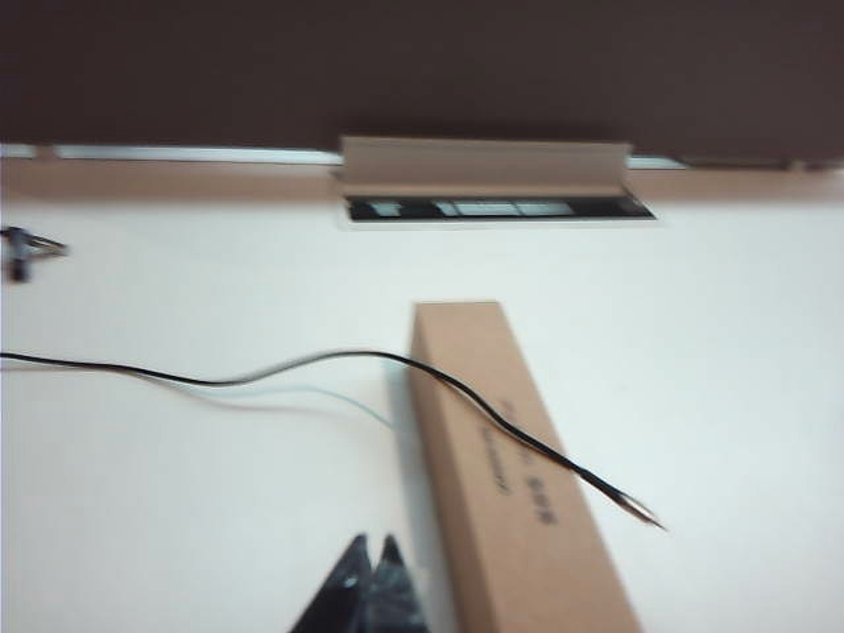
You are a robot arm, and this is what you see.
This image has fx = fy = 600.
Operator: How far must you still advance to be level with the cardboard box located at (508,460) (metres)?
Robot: 0.188
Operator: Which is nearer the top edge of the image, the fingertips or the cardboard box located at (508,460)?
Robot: The cardboard box located at (508,460)
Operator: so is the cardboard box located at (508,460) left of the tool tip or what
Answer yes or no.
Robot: No
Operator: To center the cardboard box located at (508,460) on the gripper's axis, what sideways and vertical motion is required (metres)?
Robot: 0.049 to the right, 0.151 down
